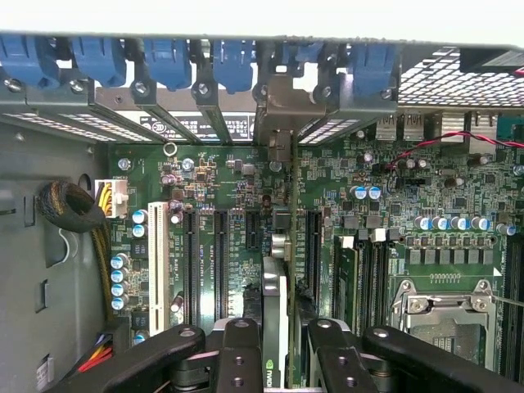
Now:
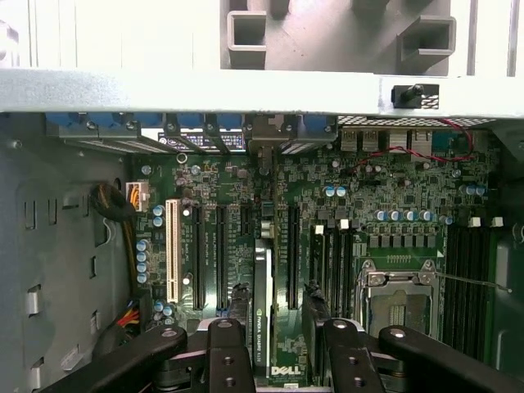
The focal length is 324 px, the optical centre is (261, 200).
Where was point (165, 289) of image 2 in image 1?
[148, 318]
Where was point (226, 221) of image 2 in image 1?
[226, 230]
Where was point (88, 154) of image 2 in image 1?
[32, 138]
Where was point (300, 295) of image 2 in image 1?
hidden
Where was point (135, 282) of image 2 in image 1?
[110, 308]
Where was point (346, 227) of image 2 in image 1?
[383, 238]
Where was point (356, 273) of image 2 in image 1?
[391, 296]
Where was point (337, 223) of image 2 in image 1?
[370, 234]
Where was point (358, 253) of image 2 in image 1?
[394, 271]
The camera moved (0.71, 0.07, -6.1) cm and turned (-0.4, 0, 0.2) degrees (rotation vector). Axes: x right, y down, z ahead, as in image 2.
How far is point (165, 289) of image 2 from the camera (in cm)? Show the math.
In image 1: (148, 318)
Lens distortion: small
With the camera's turn undone = (148, 318) rotated by (0.4, 0, -0.2) degrees = (149, 316)
Shift in y = 316 − 289 = 27 px
Pixels from centre = 316 − 200 = 116 px
Depth = (focal length × move down − pixels from centre × move ahead) / shift = (324 × 0.07 − 116 × (-6.1)) / 27 = (22.68 − (-707.6)) / 27 = 730.28 / 27 = 27.0 cm
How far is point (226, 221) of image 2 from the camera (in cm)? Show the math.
In image 1: (226, 230)
Lens distortion: small
With the camera's turn undone = (226, 230) rotated by (0.4, 0, -0.2) degrees = (226, 228)
Shift in y = 228 − 221 = 7 px, too small to triangulate
Estimated depth ≈ 27.8 cm
